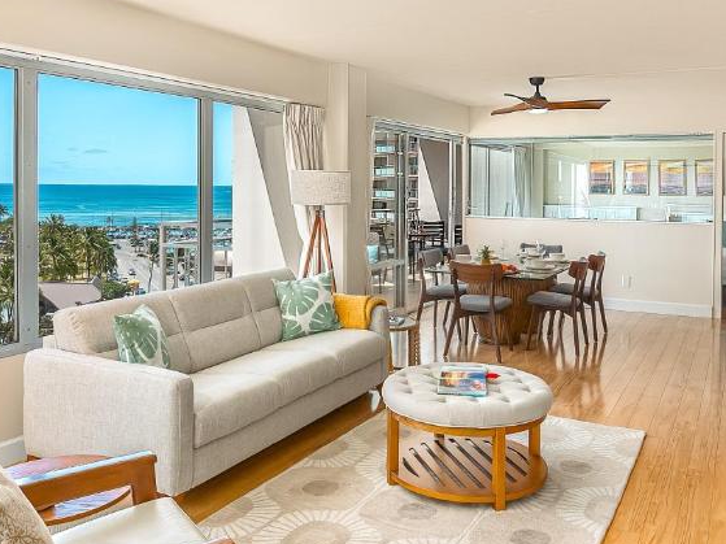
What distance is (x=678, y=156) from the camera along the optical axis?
781 centimetres

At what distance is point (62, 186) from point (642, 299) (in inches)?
251

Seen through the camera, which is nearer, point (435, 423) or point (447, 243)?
point (435, 423)

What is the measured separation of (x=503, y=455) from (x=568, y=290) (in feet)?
12.5

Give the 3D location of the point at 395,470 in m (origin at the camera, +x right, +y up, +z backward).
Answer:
(0.16, -0.93, -3.41)

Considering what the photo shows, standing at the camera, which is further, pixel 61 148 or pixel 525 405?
pixel 61 148

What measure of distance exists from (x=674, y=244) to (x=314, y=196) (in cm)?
464

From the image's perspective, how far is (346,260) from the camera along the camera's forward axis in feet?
19.5

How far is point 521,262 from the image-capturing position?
6.63 metres

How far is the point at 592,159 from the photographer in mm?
8283

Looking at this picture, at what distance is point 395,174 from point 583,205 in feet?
8.07

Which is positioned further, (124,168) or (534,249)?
(534,249)

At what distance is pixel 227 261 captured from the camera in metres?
5.38

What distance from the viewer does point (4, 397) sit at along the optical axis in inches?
145

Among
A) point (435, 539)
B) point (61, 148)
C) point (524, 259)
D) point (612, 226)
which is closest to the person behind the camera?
point (435, 539)

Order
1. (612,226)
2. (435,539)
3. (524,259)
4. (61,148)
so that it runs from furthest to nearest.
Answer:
(612,226) > (524,259) > (61,148) > (435,539)

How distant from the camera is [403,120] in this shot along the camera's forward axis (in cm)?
715

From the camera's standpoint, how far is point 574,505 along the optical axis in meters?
3.18

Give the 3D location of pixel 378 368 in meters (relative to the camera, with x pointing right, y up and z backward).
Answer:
(0.10, -0.61, -4.66)

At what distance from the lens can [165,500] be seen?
2212 mm

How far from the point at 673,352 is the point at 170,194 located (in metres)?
4.29

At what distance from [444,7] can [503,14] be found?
385 mm

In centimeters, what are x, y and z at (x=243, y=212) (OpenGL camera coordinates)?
(-94, 48, -564)
